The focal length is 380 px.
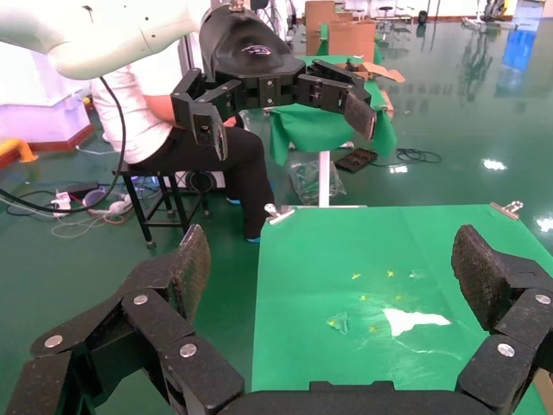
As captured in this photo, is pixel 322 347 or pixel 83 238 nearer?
pixel 322 347

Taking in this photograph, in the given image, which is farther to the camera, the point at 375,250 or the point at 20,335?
the point at 20,335

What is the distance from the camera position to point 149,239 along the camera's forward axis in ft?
5.33

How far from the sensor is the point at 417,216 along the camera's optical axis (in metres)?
0.83

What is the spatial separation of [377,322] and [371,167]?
1822 mm

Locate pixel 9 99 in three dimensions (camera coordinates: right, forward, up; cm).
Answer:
(-141.4, 210.2, 57.1)

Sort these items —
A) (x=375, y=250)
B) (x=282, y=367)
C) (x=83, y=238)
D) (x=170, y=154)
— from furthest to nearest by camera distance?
1. (x=83, y=238)
2. (x=170, y=154)
3. (x=375, y=250)
4. (x=282, y=367)

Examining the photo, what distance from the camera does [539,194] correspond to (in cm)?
196.2

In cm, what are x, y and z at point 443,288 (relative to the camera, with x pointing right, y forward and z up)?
(29.6, 64.3, -14.3)

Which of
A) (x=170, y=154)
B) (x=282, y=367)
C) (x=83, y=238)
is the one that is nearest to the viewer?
(x=282, y=367)

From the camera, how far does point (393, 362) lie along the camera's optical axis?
0.52 m

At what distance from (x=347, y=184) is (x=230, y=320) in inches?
44.18

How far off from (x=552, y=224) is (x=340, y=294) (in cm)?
167.7

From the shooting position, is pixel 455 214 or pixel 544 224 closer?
pixel 455 214

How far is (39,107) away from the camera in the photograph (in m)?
2.11

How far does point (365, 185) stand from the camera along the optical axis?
6.978 ft

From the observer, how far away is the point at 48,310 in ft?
4.50

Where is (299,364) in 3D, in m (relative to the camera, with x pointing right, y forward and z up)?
(0.033, 0.532, -0.224)

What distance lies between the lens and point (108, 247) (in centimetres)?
164.2

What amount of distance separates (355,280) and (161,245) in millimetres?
1153

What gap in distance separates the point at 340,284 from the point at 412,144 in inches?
83.67

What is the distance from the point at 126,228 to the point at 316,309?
1.36 metres

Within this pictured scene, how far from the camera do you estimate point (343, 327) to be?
582 millimetres
